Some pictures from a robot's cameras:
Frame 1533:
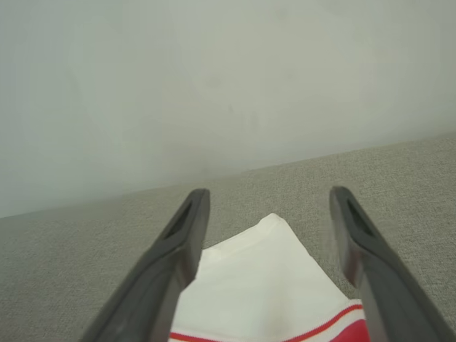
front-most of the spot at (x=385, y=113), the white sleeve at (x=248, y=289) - the white sleeve at (x=248, y=289)
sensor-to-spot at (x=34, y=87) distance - 49.3cm
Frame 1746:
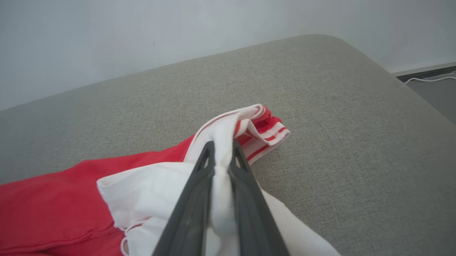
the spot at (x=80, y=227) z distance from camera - 15.1cm
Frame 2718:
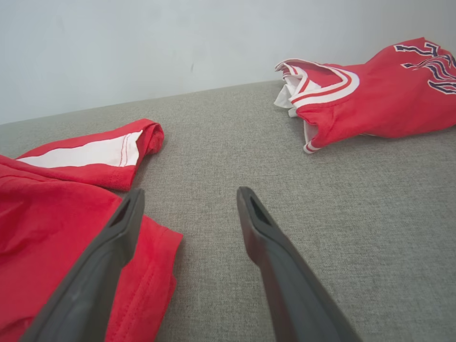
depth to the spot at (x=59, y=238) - 15.8cm
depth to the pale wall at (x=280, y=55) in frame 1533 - 39.3cm
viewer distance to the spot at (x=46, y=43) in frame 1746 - 43.7cm
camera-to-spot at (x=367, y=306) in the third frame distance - 12.9cm
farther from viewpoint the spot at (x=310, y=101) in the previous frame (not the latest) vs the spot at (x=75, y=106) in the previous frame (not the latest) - the spot at (x=75, y=106) in the previous frame (not the latest)
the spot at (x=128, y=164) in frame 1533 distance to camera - 54.2cm
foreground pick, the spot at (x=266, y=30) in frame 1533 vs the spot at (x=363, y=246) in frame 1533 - the spot at (x=363, y=246) in frame 1533
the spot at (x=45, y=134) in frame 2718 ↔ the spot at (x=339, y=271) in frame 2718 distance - 38.7cm
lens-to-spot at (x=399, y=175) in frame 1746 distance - 15.6cm
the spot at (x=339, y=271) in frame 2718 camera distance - 14.2cm
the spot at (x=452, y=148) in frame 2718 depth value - 20.5cm
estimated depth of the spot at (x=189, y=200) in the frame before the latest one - 6.4cm
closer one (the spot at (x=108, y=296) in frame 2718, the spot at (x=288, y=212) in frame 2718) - the spot at (x=108, y=296) in frame 2718
